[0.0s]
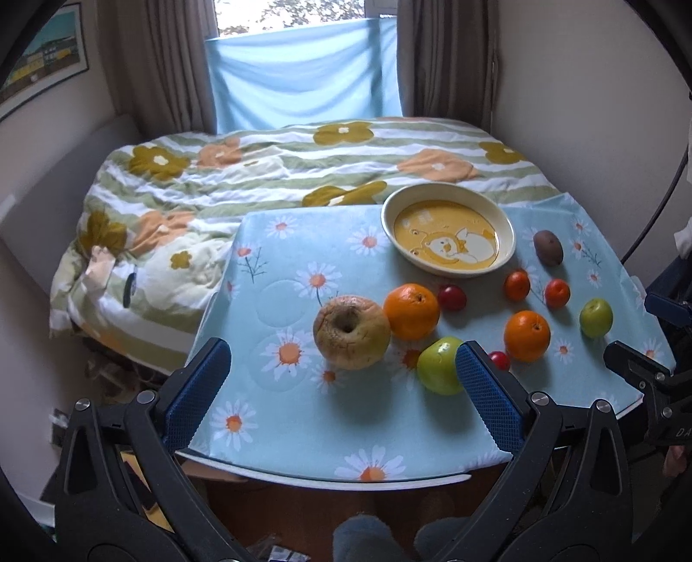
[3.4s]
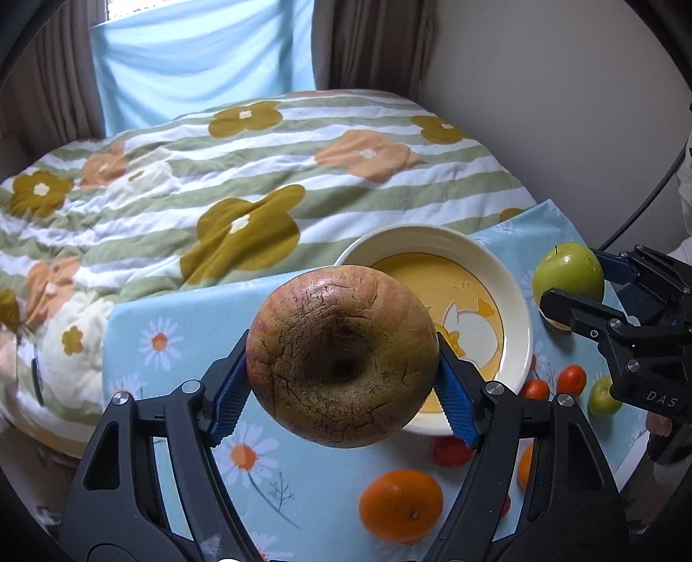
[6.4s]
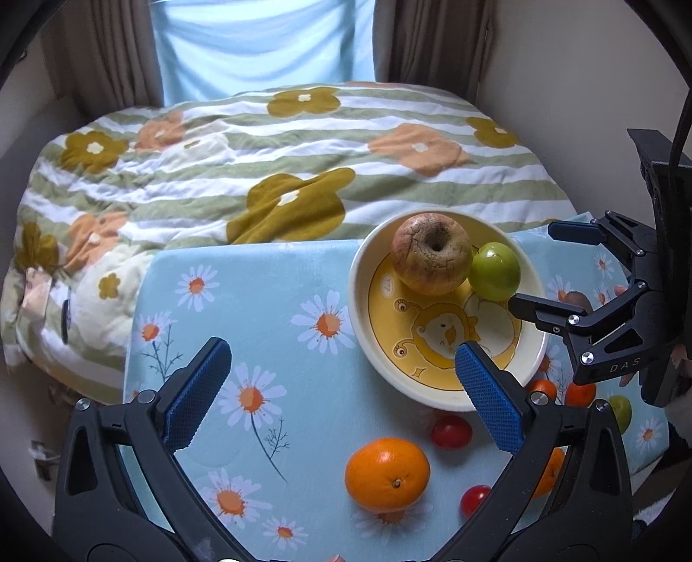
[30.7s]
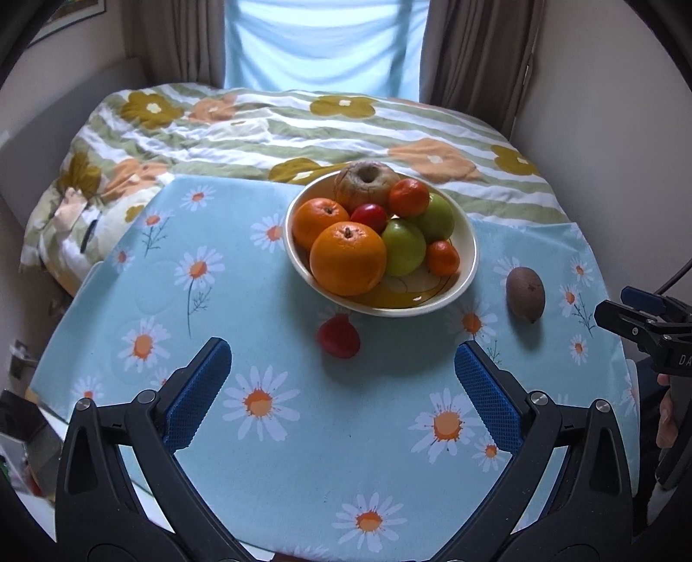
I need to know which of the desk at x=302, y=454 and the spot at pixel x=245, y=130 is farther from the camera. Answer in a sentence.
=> The farther one is the spot at pixel x=245, y=130.
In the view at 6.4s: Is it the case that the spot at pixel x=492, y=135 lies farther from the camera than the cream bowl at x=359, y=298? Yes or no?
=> Yes
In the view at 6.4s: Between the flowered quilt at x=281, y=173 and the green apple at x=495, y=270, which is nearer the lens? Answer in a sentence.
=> Pretty sure it's the green apple.
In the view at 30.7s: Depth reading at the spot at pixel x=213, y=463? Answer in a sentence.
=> Its depth is about 14.6 centimetres.
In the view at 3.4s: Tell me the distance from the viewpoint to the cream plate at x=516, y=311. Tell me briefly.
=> Estimated at 22.4 centimetres.
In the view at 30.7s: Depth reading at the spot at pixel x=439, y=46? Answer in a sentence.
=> The camera is 92.6 centimetres from the spot at pixel x=439, y=46.
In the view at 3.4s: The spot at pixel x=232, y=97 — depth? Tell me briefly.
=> Depth: 105.9 centimetres.
